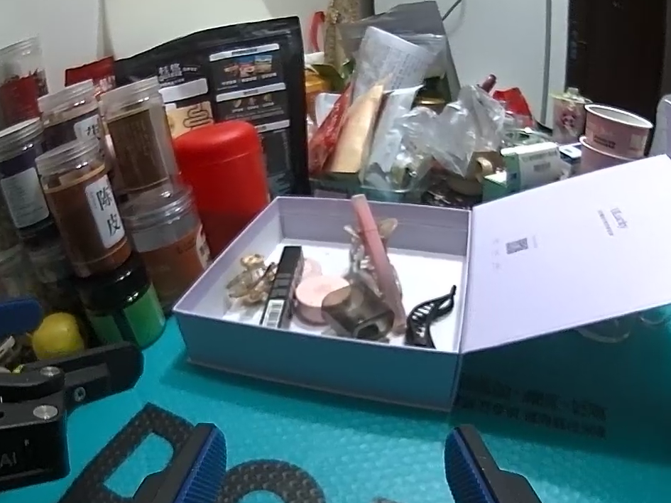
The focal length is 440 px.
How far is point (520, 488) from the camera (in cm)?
8.9
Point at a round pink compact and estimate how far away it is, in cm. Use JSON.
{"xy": [310, 290], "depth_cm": 39.6}
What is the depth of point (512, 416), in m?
0.295
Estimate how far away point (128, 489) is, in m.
0.263
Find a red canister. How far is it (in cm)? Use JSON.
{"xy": [220, 158], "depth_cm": 40.9}
